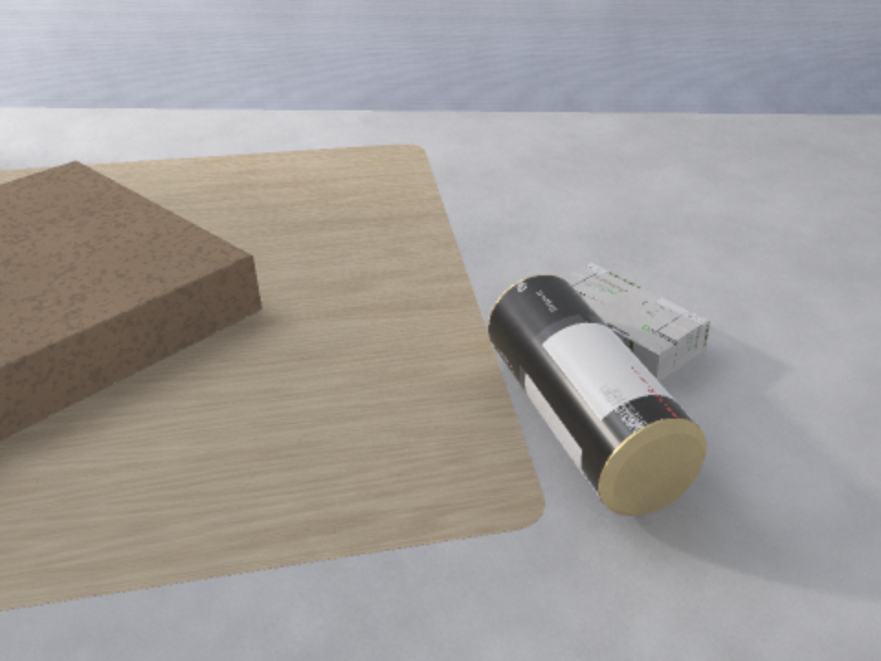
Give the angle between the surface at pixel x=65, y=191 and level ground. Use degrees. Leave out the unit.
0
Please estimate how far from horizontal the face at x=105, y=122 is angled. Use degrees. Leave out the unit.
0
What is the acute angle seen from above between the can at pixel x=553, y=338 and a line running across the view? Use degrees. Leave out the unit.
71
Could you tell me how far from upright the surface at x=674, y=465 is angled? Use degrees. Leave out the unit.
0
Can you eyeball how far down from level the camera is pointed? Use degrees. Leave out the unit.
35
